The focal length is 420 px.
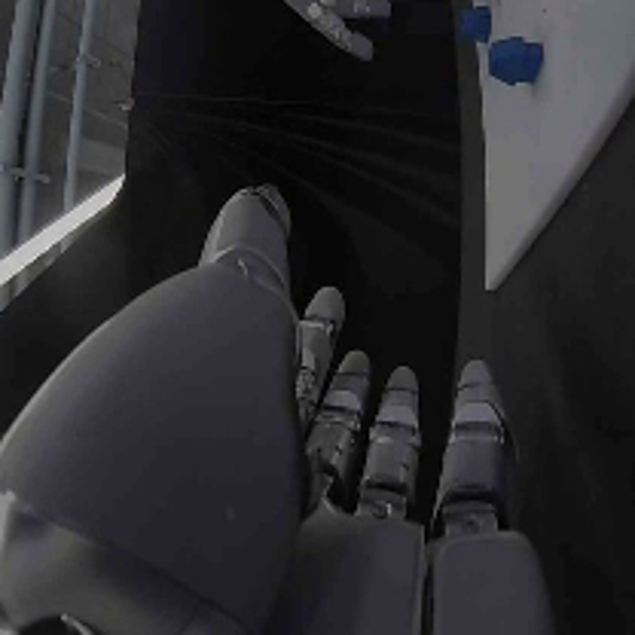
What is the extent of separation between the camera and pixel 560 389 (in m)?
0.122

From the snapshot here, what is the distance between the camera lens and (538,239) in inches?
5.97

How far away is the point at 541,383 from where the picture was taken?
0.138 m

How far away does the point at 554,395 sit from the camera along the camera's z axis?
0.126 meters

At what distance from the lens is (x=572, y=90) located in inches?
4.30

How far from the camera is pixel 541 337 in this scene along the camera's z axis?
0.468 ft

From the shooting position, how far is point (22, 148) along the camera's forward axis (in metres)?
1.942

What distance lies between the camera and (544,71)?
0.428 feet

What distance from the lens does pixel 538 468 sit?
0.424 ft
